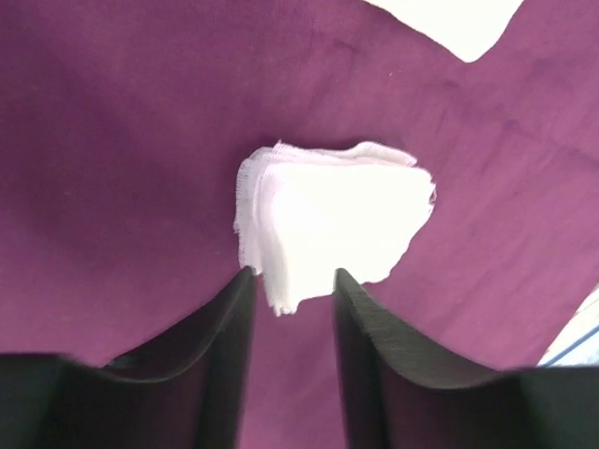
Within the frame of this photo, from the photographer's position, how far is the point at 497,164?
208 millimetres

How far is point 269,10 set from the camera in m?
0.129

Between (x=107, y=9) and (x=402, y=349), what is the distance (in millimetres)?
111

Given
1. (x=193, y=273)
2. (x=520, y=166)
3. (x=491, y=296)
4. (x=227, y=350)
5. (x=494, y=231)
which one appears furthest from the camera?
(x=491, y=296)

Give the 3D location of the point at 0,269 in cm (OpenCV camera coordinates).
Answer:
(-9.9, 1.5, 14.2)

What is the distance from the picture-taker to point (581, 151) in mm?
229

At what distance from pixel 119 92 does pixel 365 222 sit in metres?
0.092

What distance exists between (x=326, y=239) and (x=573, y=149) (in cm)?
15.8

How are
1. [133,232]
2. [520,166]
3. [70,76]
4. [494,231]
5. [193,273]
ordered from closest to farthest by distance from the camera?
1. [70,76]
2. [133,232]
3. [193,273]
4. [520,166]
5. [494,231]

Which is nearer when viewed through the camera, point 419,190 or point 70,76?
point 70,76

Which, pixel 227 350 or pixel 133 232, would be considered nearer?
pixel 227 350

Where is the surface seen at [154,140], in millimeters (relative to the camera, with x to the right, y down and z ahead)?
(-46, -27, 138)

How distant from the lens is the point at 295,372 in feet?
0.785

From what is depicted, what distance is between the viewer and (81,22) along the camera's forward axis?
0.369 ft

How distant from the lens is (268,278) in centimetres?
15.8

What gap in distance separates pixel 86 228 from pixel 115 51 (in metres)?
0.059

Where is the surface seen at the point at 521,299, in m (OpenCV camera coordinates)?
(0.152, 0.052, 0.298)

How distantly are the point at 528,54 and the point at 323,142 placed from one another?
0.095 metres

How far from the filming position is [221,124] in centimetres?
14.4

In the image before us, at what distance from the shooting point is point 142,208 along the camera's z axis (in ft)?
0.490

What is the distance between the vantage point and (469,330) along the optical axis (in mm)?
292

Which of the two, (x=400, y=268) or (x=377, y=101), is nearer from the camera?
(x=377, y=101)

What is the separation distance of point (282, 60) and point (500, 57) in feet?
0.305
